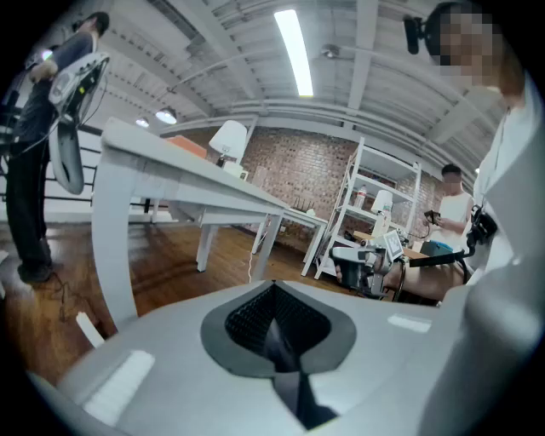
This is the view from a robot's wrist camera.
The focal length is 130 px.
I'm trying to figure out if the point at x=315, y=233 or the point at x=310, y=134 is closer to the camera. Which?
a: the point at x=315, y=233 b: the point at x=310, y=134
-> a
How far is the point at x=322, y=251 from where the picture was taken?
a: 4.31 metres b: 2.13 metres
-> b
what's the real distance the point at x=269, y=172 to the point at x=306, y=258
a: 0.85 metres b: 3.79 metres c: 8.03 metres d: 1.79 metres
-> d
Give me the range from the camera to the point at x=306, y=258.
a: 8.70 metres b: 4.22 metres c: 2.05 metres d: 0.99 metres
-> c
